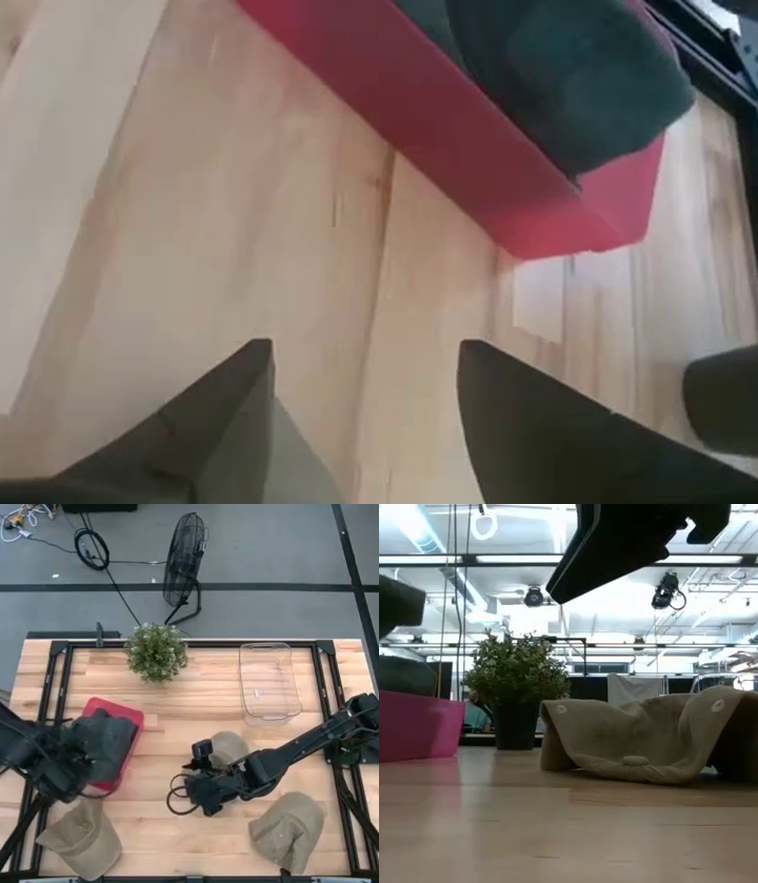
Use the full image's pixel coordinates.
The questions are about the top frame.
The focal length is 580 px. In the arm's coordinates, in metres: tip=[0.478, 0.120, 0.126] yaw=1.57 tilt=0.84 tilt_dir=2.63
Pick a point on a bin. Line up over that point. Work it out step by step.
Bin: at (465, 139)
Where the gripper would land: (176, 419)
Offset right in the picture ≈ 0.122 m
Offset up in the picture ≈ 0.137 m
Picture right, in the arm's axes = (cos(yaw), sin(yaw)) = (cos(1.57), sin(1.57)) = (0.001, 1.000)
Picture up, in the arm's axes = (-sin(yaw), cos(yaw)) = (-1.000, 0.001)
Move = offset right × picture right + offset up × picture up = 0.122 × (0.001, 1.000) + 0.137 × (-1.000, 0.001) = (-0.137, 0.122) m
Goal = tip + move = (0.478, 0.120) + (-0.137, 0.122) = (0.341, 0.242) m
Distance to move = √((-0.137)² + 0.122²) = 0.183 m
Lined up already (within 0.02 m)? 0.183 ≥ 0.02, so no
